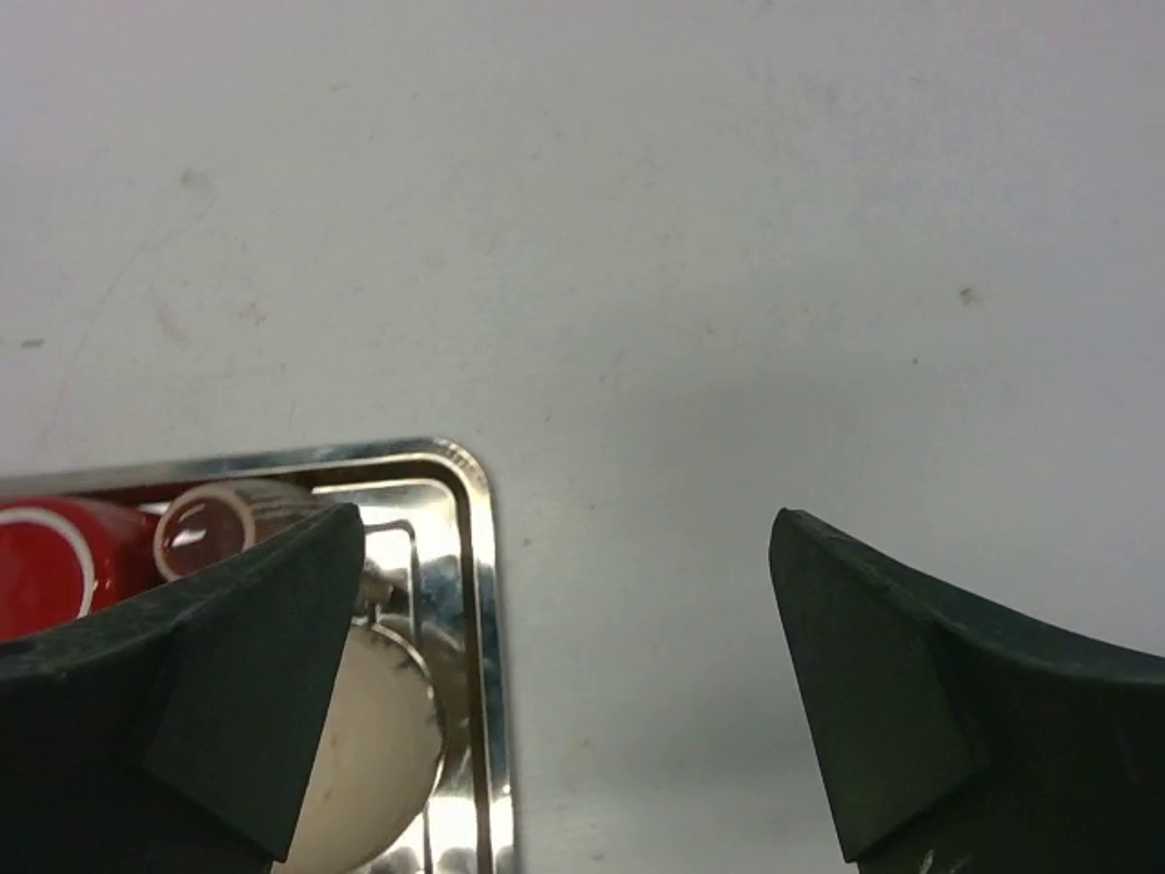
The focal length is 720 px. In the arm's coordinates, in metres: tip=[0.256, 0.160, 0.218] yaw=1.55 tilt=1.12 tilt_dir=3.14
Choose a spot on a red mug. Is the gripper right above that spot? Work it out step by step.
Red mug: pixel (75, 554)
Going straight down, the gripper lands at: (590, 580)
Error right in the picture ~ -0.203 m
Error up in the picture ~ 0.006 m
Picture right, in the arm's axes = (cos(yaw), sin(yaw)) = (cos(1.55), sin(1.55)) = (0.021, 1.000)
Picture up, in the arm's axes = (-sin(yaw), cos(yaw)) = (-1.000, 0.021)
Move = error right * picture right + error up * picture up = -0.203 * (0.021, 1.000) + 0.006 * (-1.000, 0.021) = (-0.010, -0.203) m
Goal = tip + move = (0.256, 0.160) + (-0.010, -0.203) = (0.246, -0.043) m
Length of the move = sqrt((-0.010)**2 + (-0.203)**2) = 0.203 m
Lined up (within 0.02 m)? 0.203 >= 0.02, so no
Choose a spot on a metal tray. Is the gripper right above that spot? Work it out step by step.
Metal tray: pixel (419, 492)
Going straight down, the gripper lands at: (590, 580)
Error right in the picture ~ -0.089 m
Error up in the picture ~ 0.044 m
Picture right, in the arm's axes = (cos(yaw), sin(yaw)) = (cos(1.55), sin(1.55)) = (0.021, 1.000)
Picture up, in the arm's axes = (-sin(yaw), cos(yaw)) = (-1.000, 0.021)
Move = error right * picture right + error up * picture up = -0.089 * (0.021, 1.000) + 0.044 * (-1.000, 0.021) = (-0.046, -0.088) m
Goal = tip + move = (0.256, 0.160) + (-0.046, -0.088) = (0.210, 0.072) m
Length of the move = sqrt((-0.046)**2 + (-0.088)**2) = 0.099 m
Lined up (within 0.02 m)? 0.099 >= 0.02, so no
